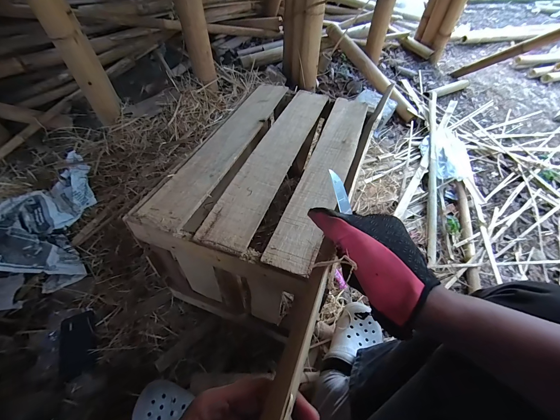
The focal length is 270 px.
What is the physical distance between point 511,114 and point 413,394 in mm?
1988

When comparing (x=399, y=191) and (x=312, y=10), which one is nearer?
(x=399, y=191)

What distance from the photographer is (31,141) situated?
4.014 ft

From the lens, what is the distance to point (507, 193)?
1218 millimetres

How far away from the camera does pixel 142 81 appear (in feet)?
5.096

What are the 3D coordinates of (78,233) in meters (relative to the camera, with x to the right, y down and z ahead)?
(-0.679, 0.079, 0.891)

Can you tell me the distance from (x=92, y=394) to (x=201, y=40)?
1.292 metres

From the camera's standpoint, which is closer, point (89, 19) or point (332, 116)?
point (332, 116)

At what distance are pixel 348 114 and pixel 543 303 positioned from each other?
573 millimetres

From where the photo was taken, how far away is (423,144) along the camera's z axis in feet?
4.267

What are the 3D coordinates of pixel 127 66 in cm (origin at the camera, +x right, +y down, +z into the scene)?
(-85.9, -81.2, 148.7)

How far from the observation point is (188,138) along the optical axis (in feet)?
3.706

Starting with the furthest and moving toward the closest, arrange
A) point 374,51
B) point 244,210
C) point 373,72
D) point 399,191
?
point 374,51, point 373,72, point 399,191, point 244,210

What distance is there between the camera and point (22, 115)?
113.2 cm

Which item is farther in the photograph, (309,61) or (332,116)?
(309,61)

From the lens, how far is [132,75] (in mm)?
1504

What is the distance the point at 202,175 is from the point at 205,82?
0.924m

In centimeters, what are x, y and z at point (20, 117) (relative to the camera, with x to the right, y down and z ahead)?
(-111.5, -39.8, 113.0)

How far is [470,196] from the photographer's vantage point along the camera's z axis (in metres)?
1.123

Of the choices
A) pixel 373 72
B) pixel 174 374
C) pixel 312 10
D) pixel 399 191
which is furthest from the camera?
pixel 373 72

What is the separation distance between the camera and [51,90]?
133.7 cm

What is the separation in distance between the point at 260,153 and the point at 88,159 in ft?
2.719

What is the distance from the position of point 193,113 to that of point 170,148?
21.0cm
